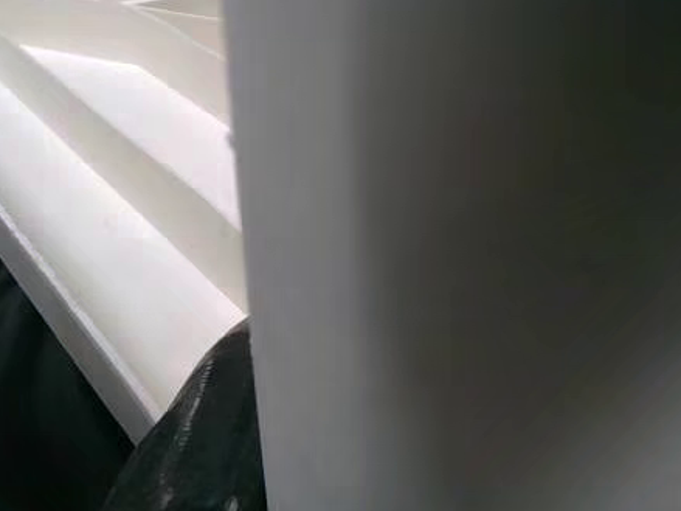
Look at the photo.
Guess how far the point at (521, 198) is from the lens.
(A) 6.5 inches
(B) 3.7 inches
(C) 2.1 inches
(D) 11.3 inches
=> (C) 2.1 inches
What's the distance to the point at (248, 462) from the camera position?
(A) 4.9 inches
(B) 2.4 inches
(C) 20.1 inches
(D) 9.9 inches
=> (B) 2.4 inches
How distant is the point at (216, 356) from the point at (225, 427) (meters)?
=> 0.010 meters
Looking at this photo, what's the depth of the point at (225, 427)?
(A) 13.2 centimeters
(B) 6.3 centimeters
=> (B) 6.3 centimeters
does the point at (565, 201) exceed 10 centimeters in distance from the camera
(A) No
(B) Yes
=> (A) No
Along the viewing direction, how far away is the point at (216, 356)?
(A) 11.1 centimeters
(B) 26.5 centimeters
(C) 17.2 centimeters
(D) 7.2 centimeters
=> (D) 7.2 centimeters
